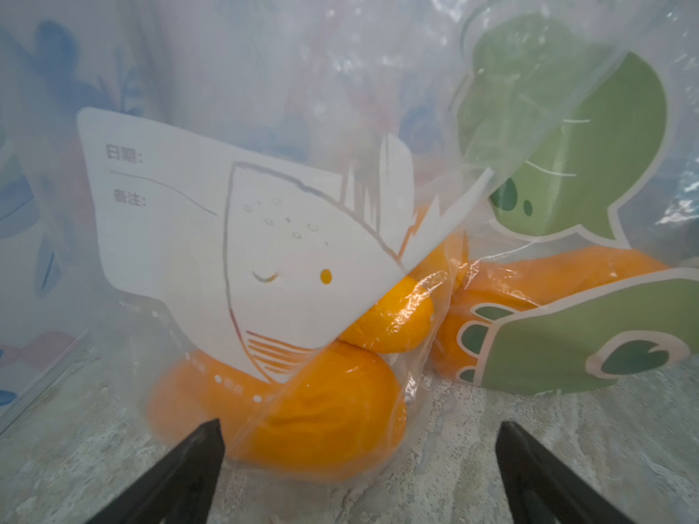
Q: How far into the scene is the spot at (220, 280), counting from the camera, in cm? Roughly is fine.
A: Its depth is about 11 centimeters.
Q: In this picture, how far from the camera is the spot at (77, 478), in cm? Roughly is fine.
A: About 19 centimeters.
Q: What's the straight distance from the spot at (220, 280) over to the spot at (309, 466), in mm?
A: They're about 91 millimeters apart.
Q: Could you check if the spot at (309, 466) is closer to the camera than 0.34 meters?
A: Yes
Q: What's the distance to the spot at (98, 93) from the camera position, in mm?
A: It's roughly 347 millimeters from the lens.
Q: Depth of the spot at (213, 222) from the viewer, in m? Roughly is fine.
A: Estimated at 0.10 meters.
